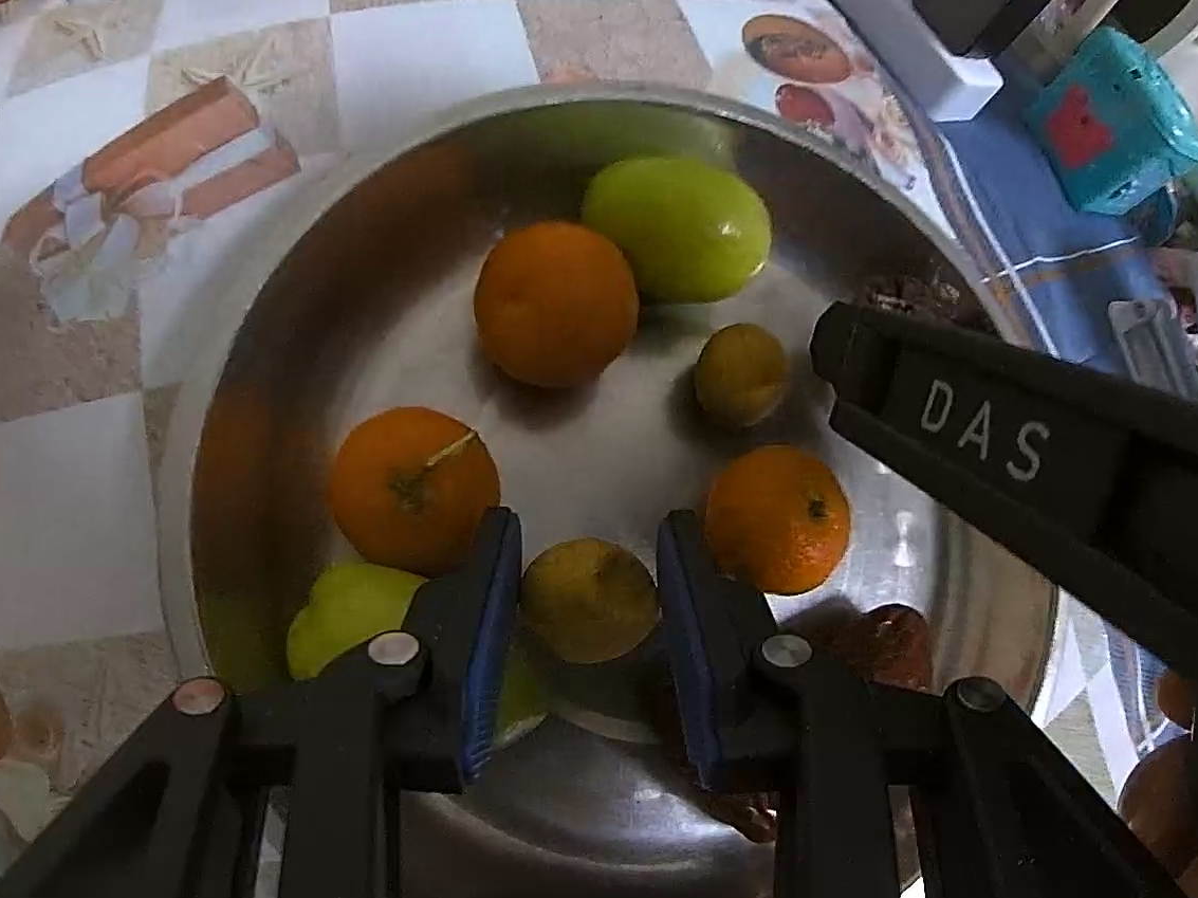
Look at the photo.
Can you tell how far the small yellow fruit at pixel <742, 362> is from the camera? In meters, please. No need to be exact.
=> 0.15 metres or so.
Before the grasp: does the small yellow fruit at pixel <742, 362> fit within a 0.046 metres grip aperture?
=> yes
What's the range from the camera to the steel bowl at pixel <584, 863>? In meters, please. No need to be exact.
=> That's 0.12 metres.
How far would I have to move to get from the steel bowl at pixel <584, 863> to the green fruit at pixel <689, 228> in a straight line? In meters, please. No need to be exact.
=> My estimate is 0.16 metres.
